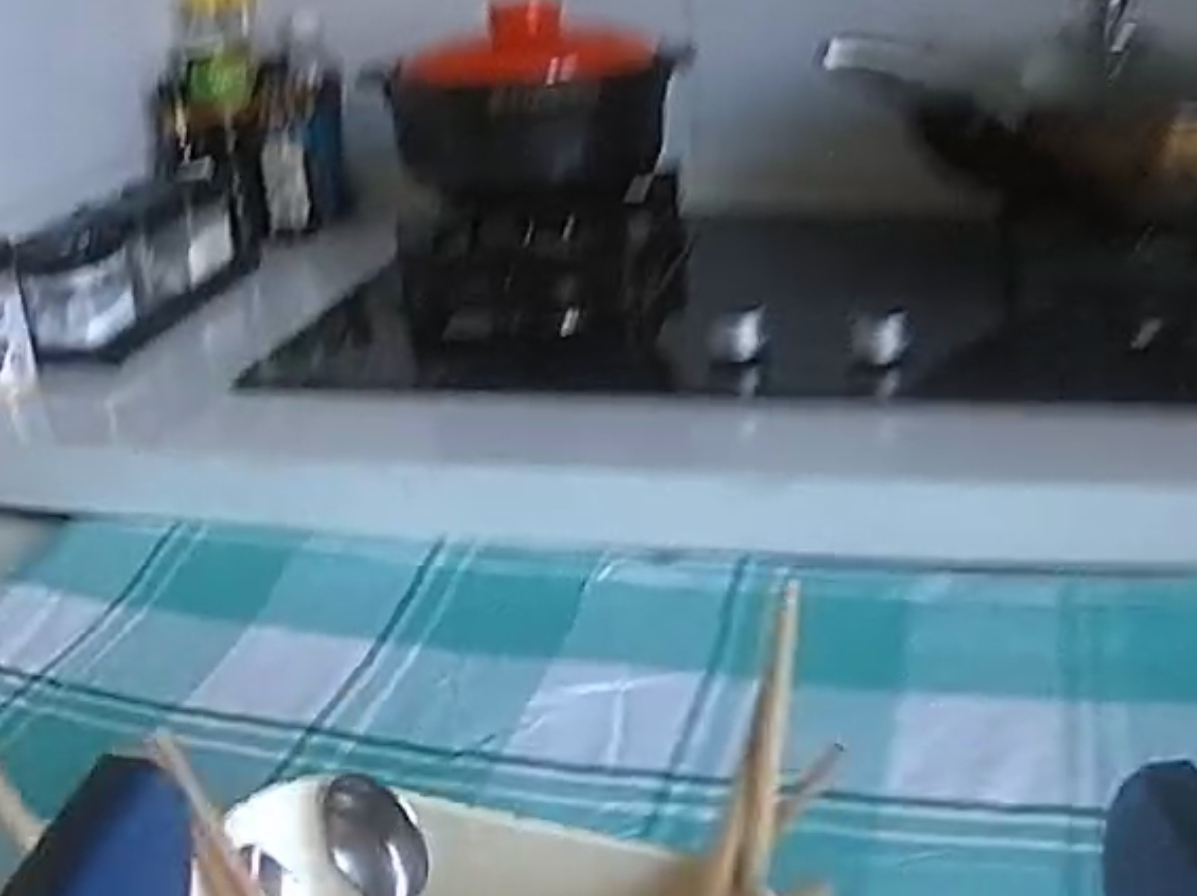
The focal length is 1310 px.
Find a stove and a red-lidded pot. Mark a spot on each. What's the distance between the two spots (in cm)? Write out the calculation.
Stove: at (659, 301), depth ≈ 95.6 cm
Red-lidded pot: at (530, 109), depth ≈ 89.3 cm
Difference across the image ≈ 15.9 cm
Depth difference = 95.6 - 89.3 = 6.3 cm
Distance = √(difference across the image² + depth difference²) = √(15.9² + 6.3²) = 17.1 cm
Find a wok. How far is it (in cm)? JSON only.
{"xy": [1117, 128], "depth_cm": 75.4}
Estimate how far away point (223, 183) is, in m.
1.105
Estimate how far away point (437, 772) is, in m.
0.562
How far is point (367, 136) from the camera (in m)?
1.273
